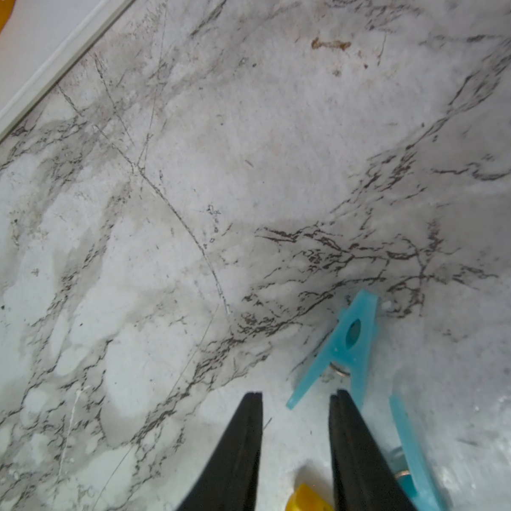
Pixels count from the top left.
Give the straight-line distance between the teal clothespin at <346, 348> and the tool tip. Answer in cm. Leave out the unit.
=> 3.4
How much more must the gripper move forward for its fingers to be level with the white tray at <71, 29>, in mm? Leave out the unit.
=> 153
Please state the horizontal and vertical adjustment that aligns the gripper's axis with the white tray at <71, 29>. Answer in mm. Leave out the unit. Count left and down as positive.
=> 142, -123
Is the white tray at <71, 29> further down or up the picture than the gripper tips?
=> up
